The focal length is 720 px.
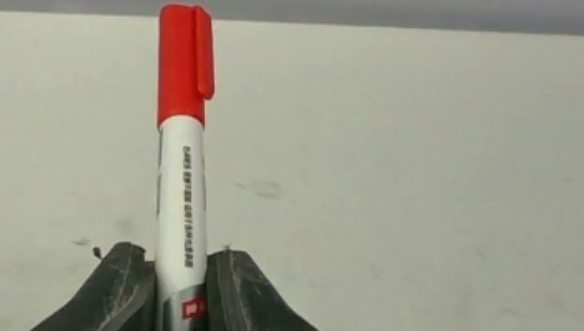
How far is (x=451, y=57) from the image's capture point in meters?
0.689

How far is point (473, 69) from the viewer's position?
67.9 centimetres

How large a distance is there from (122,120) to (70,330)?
1.938 feet

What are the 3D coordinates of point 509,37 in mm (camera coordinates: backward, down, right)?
(-701, -118, 198)

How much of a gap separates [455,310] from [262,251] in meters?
0.147

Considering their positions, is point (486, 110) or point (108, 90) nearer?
point (486, 110)

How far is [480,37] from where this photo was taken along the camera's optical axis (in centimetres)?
70.3

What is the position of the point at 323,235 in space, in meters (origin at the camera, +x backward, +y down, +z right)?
(-0.575, 0.055, 0.023)

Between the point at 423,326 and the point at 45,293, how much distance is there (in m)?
0.286

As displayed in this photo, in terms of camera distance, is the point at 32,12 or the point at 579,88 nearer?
the point at 579,88

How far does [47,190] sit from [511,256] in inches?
15.06

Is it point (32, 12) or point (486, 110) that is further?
point (32, 12)

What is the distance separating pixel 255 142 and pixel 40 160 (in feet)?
0.648

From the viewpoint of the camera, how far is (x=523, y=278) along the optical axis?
54.4 cm

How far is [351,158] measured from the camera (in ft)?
2.035

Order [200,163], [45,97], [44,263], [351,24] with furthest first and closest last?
[351,24] → [45,97] → [44,263] → [200,163]

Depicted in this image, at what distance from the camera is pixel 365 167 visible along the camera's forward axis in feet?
2.015

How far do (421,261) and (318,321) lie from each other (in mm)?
91

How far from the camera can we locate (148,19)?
75.4 centimetres

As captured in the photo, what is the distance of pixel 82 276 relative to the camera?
1.839 ft

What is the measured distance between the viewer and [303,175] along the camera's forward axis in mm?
612

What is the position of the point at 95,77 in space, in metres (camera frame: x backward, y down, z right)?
(-0.703, -0.088, -0.196)

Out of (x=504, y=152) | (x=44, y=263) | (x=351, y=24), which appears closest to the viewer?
(x=44, y=263)
